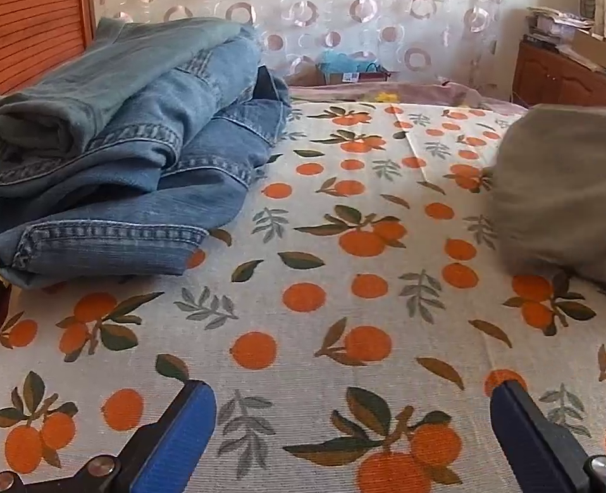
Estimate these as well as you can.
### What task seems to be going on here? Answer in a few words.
Folding and stacking clothes

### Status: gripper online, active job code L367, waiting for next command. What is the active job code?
The active job code is L367.

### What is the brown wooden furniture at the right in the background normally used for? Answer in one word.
Storage

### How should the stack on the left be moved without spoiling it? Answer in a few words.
Support it from underneath

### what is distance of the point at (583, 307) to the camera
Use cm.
17.8 cm.

